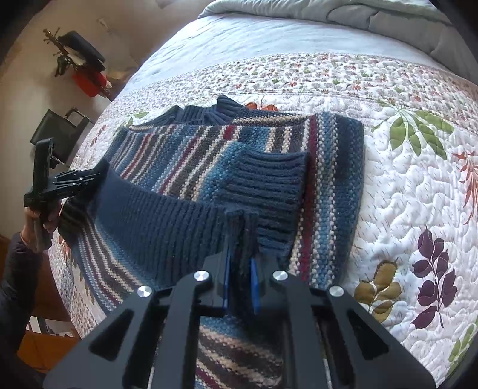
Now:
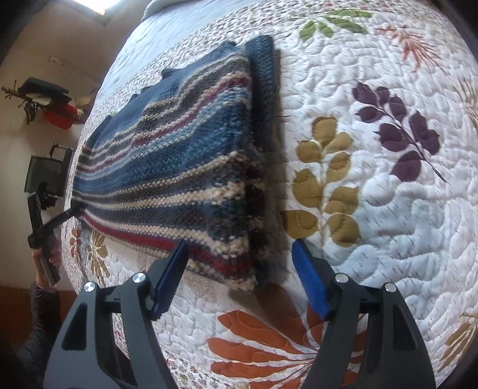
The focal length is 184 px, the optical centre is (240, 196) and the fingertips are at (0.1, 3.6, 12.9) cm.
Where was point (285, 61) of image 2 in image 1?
[371, 168]
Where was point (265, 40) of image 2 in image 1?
[358, 131]
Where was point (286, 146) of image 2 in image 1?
[348, 280]
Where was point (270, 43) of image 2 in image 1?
[361, 137]
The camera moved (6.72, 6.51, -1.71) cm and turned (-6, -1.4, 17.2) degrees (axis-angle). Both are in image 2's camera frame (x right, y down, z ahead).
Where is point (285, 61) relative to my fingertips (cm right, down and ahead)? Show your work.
Same point in image 1: (371, 168)
Lens distortion: too large to triangulate
Estimated depth ~ 15.2 cm
Right of the camera ~ 4.7 cm
Down from the camera ~ -14.3 cm
From the fingertips = (right, down, depth) - fingertips = (4.7, -14.3, 15.2) - (0.1, 3.6, 12.9) = (4.6, -17.9, 2.3) cm
Would the fingertips close on that exact spot? no
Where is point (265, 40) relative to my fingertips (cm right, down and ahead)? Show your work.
Same point in image 1: (358, 131)
Lens distortion: too large to triangulate
Estimated depth ~ 15.1 cm
Right of the camera ~ 2.8 cm
Down from the camera ~ -17.7 cm
From the fingertips = (right, down, depth) - fingertips = (2.8, -17.7, 15.1) - (0.1, 3.6, 12.9) = (2.7, -21.3, 2.2) cm
Would the fingertips close on that exact spot? no
